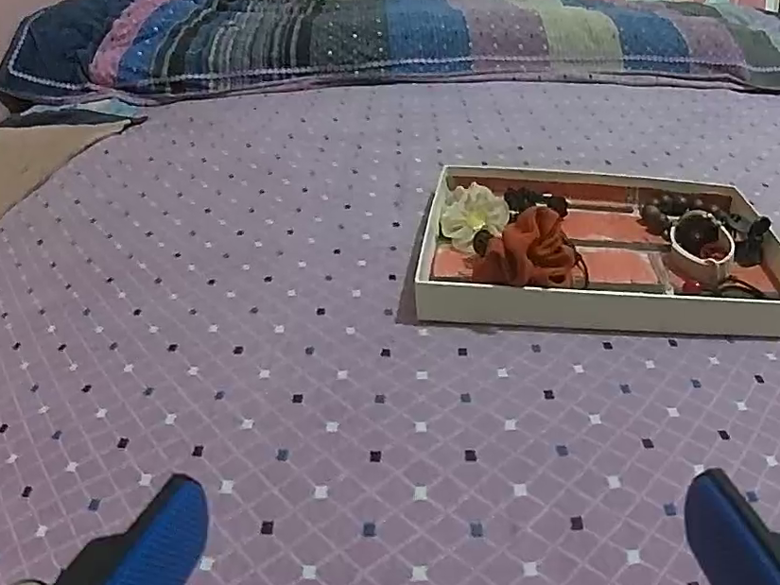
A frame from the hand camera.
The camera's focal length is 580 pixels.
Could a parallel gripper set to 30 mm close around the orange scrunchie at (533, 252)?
no
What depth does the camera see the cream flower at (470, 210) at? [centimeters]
53.6 cm
